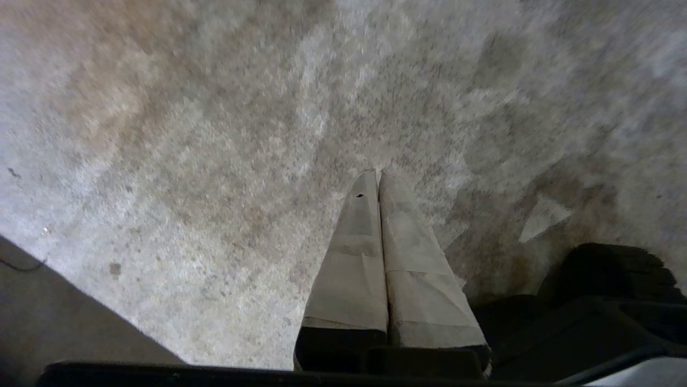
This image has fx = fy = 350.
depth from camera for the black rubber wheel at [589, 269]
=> 17.6 in
